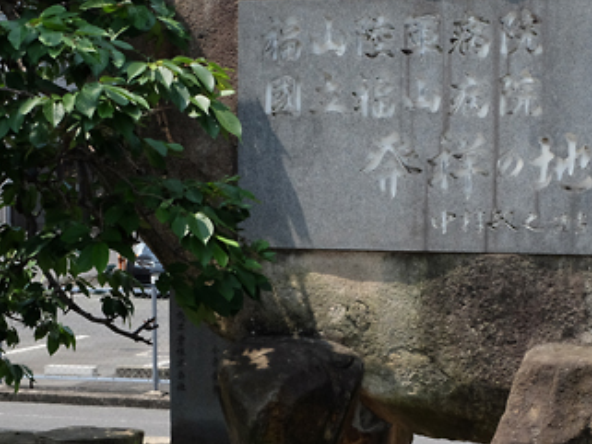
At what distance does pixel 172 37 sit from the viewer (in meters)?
5.97

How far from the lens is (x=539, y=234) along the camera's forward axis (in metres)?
5.61

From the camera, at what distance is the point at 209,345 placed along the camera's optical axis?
7.97m

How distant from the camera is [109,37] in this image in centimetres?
549

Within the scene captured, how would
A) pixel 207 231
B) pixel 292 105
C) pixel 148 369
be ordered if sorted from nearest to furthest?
pixel 207 231 < pixel 292 105 < pixel 148 369

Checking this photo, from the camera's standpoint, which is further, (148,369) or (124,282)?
(148,369)

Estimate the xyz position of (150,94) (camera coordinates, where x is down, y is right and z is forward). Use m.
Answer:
(-0.58, -0.66, 5.19)

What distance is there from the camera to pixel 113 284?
6314 mm

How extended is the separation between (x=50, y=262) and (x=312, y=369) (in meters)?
1.37

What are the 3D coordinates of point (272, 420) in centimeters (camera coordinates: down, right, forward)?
(98, -11, 560)

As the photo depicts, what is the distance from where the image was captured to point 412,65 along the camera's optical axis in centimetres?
580

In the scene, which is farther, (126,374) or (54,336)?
(126,374)

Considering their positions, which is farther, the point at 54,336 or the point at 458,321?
the point at 54,336

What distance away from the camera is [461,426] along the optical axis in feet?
19.4

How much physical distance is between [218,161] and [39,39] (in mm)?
1407

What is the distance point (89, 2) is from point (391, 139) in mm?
1672

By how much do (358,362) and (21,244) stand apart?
6.46ft

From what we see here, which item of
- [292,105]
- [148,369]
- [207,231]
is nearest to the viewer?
[207,231]

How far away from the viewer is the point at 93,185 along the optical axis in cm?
587

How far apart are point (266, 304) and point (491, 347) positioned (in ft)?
4.06

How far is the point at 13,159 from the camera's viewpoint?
18.9ft

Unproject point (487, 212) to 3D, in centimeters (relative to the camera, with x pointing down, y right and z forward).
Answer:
(-5, 98, 570)

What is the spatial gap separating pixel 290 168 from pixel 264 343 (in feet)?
3.08
